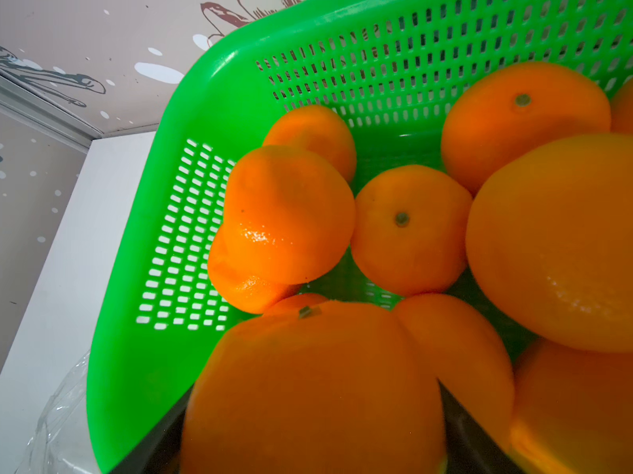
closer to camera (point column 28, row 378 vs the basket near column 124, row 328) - the basket near column 124, row 328
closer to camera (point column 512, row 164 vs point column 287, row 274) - point column 512, row 164
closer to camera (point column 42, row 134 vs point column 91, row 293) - point column 91, row 293
